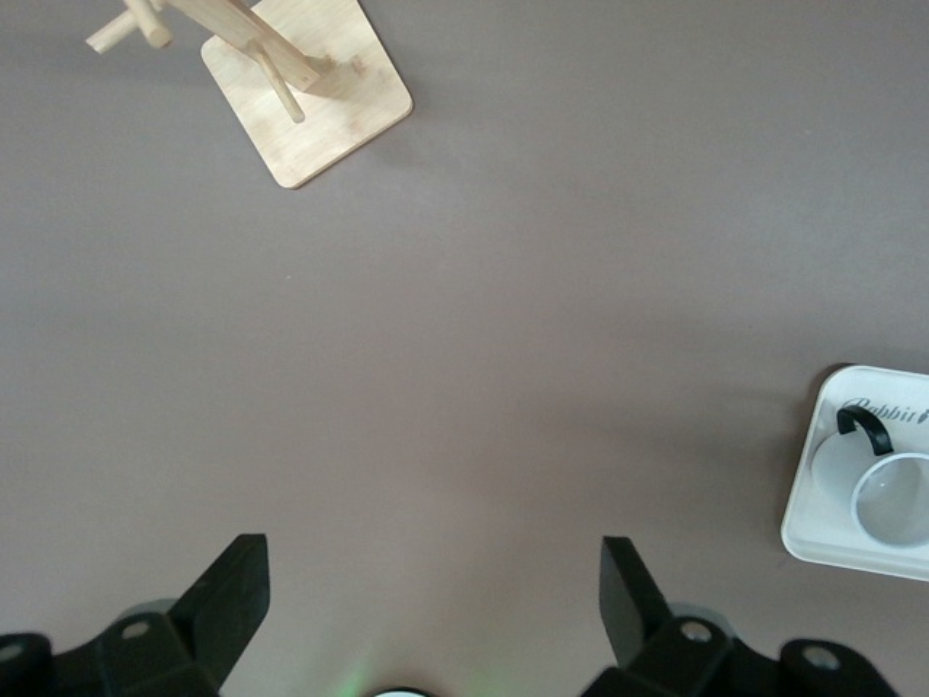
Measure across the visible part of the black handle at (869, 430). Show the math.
Actual span: about 5.7 cm
Endpoints: (838, 411), (892, 445)
Apparent span = sqrt((892 - 838)^2 + (445 - 411)^2) = 64 px
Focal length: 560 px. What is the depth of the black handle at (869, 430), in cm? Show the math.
Distance from the camera = focal length * actual span / apparent span = 560 * 5.7 / 64 = 49.9 cm
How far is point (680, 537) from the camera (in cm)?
62.6
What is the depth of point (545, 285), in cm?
58.3
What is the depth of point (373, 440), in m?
0.63
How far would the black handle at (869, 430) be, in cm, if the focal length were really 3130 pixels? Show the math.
Distance from the camera = focal length * actual span / apparent span = 3130 * 5.7 / 64 = 278.8 cm
